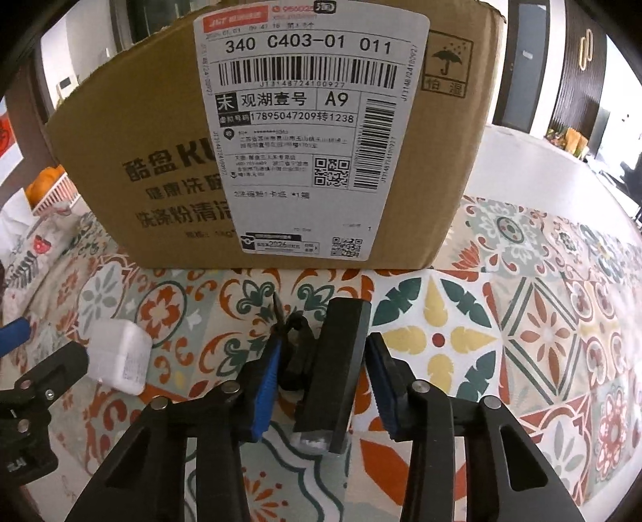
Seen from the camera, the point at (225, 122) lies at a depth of 7.7 centimetres.
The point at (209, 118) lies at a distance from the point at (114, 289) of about 18.5 centimetres.
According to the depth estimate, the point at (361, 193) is 10.6 centimetres from the camera.
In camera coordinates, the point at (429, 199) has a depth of 10.5 centimetres.
